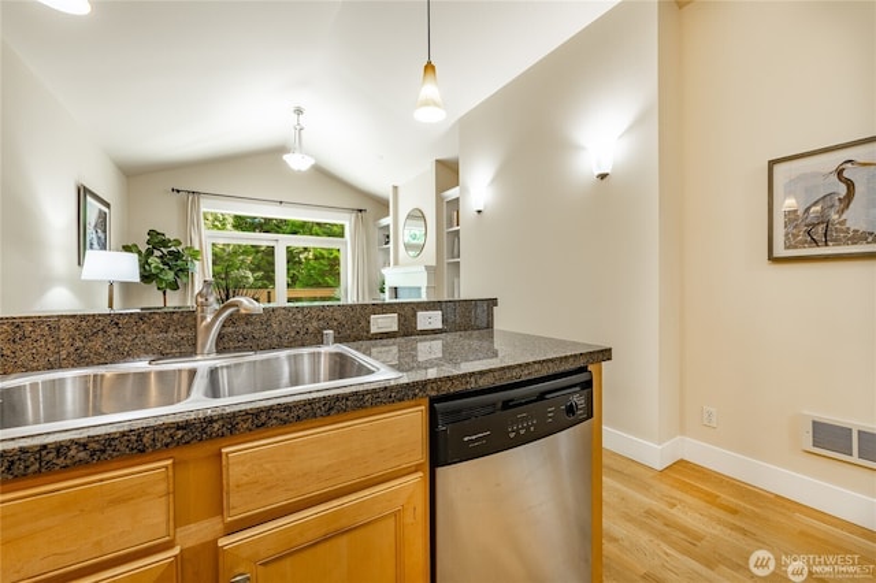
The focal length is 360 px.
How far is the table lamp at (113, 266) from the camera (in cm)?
245.7
